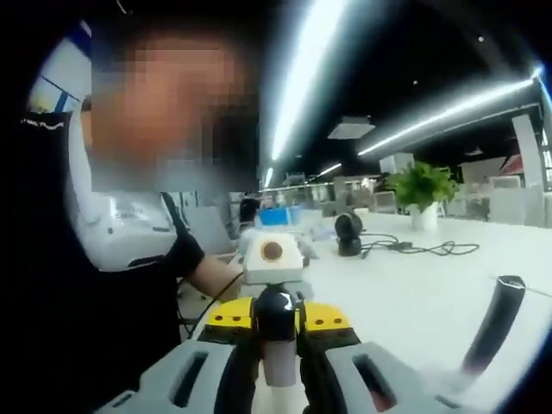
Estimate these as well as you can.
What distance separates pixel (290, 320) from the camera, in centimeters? Roughly 8.5 centimeters.
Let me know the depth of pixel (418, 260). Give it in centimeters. 39.6 centimeters or so.
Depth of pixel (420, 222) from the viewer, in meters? 0.683 meters or so.
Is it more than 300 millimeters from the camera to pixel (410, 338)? No.
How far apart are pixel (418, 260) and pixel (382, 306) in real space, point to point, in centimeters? It comes to 24.3 centimeters.
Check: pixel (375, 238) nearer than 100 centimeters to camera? Yes.
